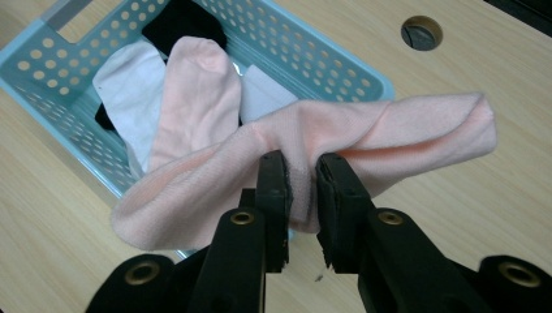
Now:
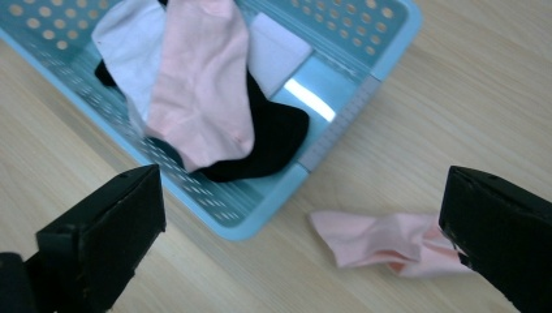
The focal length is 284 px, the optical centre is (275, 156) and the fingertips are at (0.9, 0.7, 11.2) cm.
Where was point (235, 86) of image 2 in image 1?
[228, 137]
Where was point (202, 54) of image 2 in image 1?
[198, 108]
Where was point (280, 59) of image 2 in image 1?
[270, 109]
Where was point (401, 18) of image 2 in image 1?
[378, 90]
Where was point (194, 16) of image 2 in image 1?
[191, 72]
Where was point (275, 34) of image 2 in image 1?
[266, 86]
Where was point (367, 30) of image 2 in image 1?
[349, 92]
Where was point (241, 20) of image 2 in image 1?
[234, 73]
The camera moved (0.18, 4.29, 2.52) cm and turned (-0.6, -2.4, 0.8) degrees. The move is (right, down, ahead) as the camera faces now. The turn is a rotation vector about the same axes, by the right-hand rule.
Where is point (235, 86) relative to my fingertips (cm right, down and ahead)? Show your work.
In image 1: (228, 137)
Lens distortion: small
With the camera's turn undone = (228, 137) rotated by (0.6, 2.4, -0.8) degrees = (240, 135)
Disparity in y = 135 - 86 = 49 px
Pixels from centre = 135 - 156 = -21 px
Depth = (focal length × move down - pixels from centre × move ahead) / disparity = (284 × 4.29 - (-21) × 2.52) / 49 = (1218.36 - (-52.92)) / 49 = 1271.28 / 49 = 25.9 cm
Right of the camera = (x - centre x) × depth / focal length = (235 - 275) × 25.9 / 284 = -3.6 cm
Down from the camera = (y - centre y) × depth / focal length = (86 - 156) × 25.9 / 284 = -6.4 cm
Offset = (right, down, depth) - fingertips = (-3.6, -6.4, 25.9) - (0.9, 0.7, 11.2) = (-4.5, -7.1, 14.7) cm
Between the fingers? no
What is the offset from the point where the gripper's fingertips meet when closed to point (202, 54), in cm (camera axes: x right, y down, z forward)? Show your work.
In image 1: (198, 108)
Lens distortion: small
With the camera's turn undone = (198, 108) rotated by (0.6, 2.4, -0.8) degrees = (210, 106)
Disparity in y = 106 - 54 = 52 px
Pixels from centre = 106 - 156 = -50 px
Depth = (focal length × move down - pixels from centre × move ahead) / disparity = (284 × 4.29 - (-50) × 2.52) / 52 = (1218.36 - (-126)) / 52 = 1344.36 / 52 = 25.9 cm
Right of the camera = (x - centre x) × depth / focal length = (202 - 275) × 25.9 / 284 = -6.7 cm
Down from the camera = (y - centre y) × depth / focal length = (54 - 156) × 25.9 / 284 = -9.3 cm
Offset = (right, down, depth) - fingertips = (-6.7, -9.3, 25.9) - (0.9, 0.7, 11.2) = (-7.6, -10.0, 14.7) cm
Between the fingers? no
